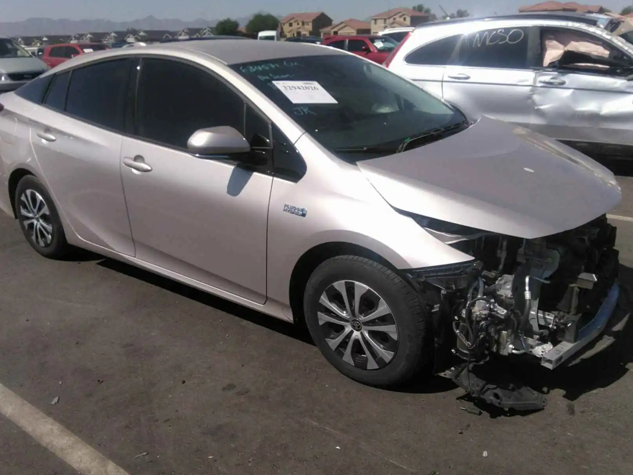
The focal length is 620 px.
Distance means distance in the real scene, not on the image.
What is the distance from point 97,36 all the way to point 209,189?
51.0 metres

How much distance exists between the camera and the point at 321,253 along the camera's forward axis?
10.7ft

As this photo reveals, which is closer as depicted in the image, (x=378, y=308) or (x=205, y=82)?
(x=378, y=308)

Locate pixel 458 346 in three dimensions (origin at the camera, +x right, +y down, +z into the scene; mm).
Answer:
(675, 520, 2968)

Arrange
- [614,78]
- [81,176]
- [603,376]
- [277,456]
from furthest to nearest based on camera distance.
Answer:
[614,78] > [81,176] > [603,376] > [277,456]

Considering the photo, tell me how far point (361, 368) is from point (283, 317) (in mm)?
574

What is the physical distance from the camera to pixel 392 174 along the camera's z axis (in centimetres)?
311

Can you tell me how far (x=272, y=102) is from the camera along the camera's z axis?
352cm

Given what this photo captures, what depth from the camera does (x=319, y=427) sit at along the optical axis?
3.06 meters

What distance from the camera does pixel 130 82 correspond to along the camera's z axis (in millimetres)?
4202

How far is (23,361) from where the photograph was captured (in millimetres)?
3740

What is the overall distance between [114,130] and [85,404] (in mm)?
1845

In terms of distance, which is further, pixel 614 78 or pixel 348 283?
pixel 614 78

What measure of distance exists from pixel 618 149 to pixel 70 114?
5789 millimetres

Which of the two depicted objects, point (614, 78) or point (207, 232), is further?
point (614, 78)

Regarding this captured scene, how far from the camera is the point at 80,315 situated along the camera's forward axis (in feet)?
14.2

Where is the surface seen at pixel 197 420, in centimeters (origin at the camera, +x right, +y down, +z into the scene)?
(-61, 93, 315)

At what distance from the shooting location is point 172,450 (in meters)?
2.94

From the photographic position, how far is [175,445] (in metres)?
2.97

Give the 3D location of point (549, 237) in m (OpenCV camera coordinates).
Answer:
(1.16, 0.00, 3.12)

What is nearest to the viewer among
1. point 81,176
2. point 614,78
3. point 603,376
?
point 603,376

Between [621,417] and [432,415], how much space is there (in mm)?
920

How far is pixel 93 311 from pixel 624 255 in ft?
13.4
